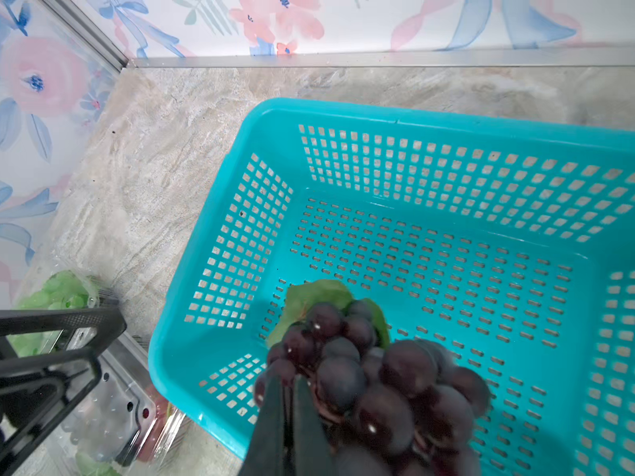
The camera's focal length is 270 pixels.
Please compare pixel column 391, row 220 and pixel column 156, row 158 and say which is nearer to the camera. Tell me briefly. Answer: Pixel column 391, row 220 is closest.
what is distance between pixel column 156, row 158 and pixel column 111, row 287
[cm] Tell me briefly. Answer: Just about 20.2 cm.
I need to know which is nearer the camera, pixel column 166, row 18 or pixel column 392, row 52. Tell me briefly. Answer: Pixel column 392, row 52 is closest.
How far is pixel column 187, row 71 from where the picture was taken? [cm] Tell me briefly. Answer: It's 47.0 cm away.
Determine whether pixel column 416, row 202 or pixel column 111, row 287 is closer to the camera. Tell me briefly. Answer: Looks like pixel column 416, row 202.
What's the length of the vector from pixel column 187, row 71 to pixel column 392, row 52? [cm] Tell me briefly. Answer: Somewhere around 36.0 cm.
